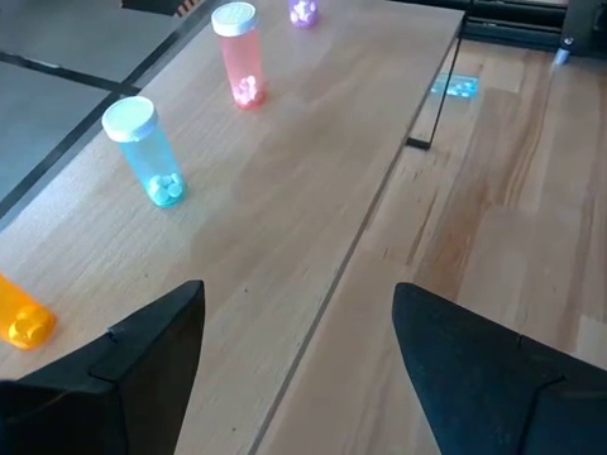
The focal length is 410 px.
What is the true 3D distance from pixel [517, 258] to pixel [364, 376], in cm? 17.2 cm
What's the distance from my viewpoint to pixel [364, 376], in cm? 32.1 cm
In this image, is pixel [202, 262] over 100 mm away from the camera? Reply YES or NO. YES
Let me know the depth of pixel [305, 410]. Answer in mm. 309 mm
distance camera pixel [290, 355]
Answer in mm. 183 mm
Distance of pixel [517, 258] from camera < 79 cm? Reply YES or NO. YES
